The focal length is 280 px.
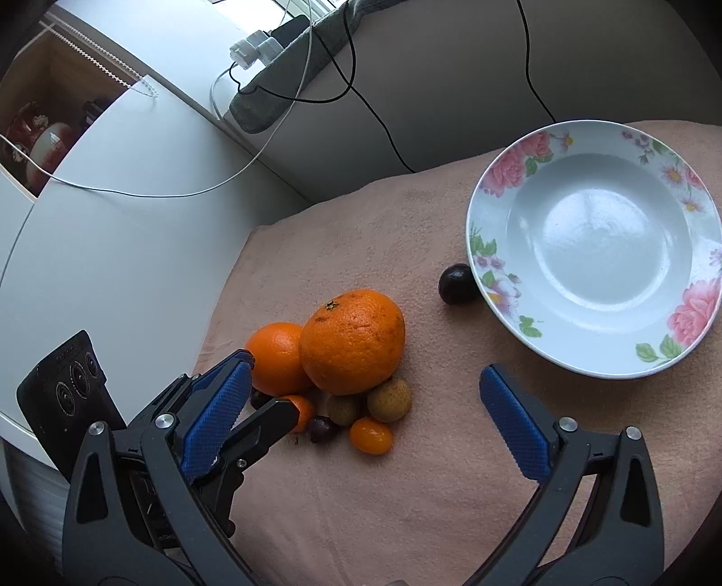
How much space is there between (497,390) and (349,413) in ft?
0.380

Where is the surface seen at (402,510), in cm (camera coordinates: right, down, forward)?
(2.4, 14.0, 12.8)

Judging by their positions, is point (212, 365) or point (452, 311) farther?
point (212, 365)

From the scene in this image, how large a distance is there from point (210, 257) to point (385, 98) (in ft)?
1.213

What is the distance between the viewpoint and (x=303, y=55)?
278 mm

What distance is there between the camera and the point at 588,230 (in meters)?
0.134

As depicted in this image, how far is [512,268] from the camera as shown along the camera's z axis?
0.477 feet

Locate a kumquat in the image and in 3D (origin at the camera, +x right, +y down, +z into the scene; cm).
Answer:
[370,435], at (0.5, 9.3, 15.4)

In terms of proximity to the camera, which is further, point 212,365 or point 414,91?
point 212,365

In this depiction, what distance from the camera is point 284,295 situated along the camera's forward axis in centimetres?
31.9

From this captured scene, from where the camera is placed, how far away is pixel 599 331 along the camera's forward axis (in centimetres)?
10.1

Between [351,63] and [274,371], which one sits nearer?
[274,371]

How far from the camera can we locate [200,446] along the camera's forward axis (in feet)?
0.203

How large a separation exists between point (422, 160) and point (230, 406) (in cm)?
42.3

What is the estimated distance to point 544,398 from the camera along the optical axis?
0.118m

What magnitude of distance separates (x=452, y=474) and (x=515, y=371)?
0.230 ft

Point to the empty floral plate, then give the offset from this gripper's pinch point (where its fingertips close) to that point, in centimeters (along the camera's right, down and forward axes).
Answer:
(496, 176), offset (9.3, -11.2, 3.9)

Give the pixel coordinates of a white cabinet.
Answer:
(113, 225)

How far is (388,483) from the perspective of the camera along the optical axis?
0.144m

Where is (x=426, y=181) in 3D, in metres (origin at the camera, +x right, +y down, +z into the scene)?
(0.063, -0.101, 0.255)
